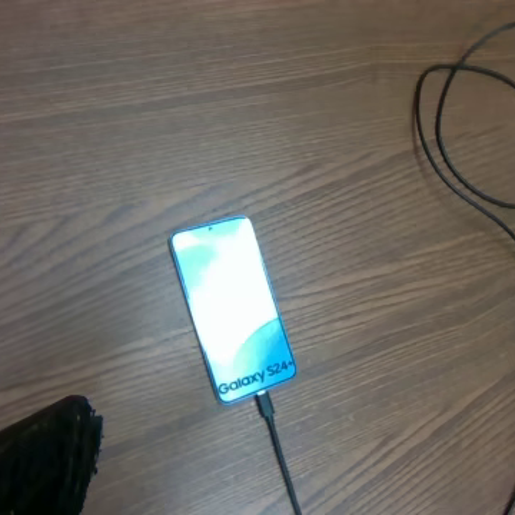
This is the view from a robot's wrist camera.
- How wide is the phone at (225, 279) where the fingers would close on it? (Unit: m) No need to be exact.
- 0.07 m
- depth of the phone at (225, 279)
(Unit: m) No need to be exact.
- 0.42 m
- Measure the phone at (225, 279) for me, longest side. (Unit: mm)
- 155 mm
